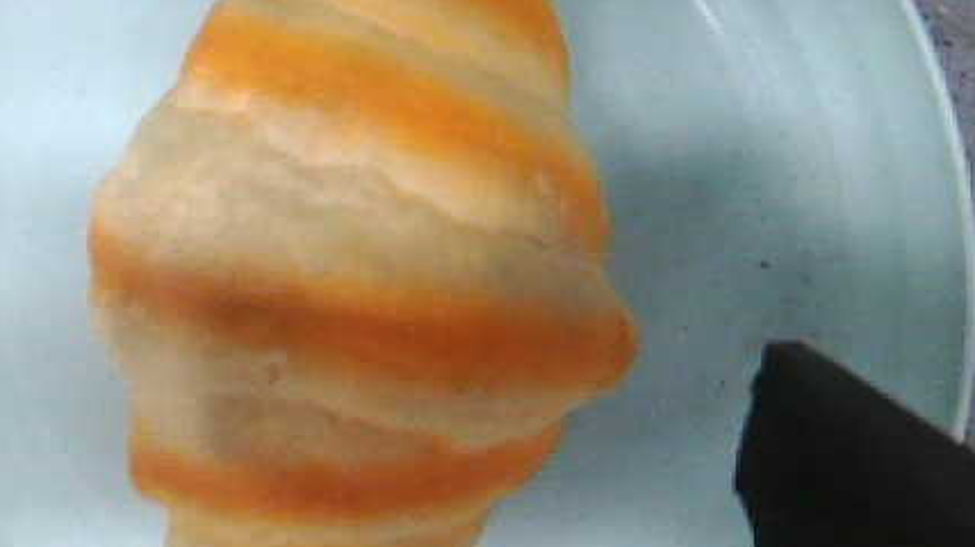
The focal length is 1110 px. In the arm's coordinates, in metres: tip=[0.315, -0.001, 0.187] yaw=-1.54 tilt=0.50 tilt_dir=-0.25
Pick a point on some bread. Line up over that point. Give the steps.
Bread: pixel (356, 308)
Spot straight below the gripper: (338, 406)
Offset right in the picture ≈ 0.002 m
Offset up in the picture ≈ 0.013 m
Picture right, in the arm's axes = (cos(yaw), sin(yaw)) = (cos(-1.54), sin(-1.54)) = (0.031, -1.000)
Picture up, in the arm's axes = (-sin(yaw), cos(yaw)) = (1.000, 0.031)
Move = offset right × picture right + offset up × picture up = 0.002 × (0.031, -1.000) + 0.013 × (1.000, 0.031) = (0.013, -0.002) m
New position = tip + move = (0.315, -0.001) + (0.013, -0.002) = (0.328, -0.003) m
Length of the move = √(0.013² + (-0.002)²) = 0.013 m
Already lined up (within 0.02 m)? 0.013 < 0.02, so yes
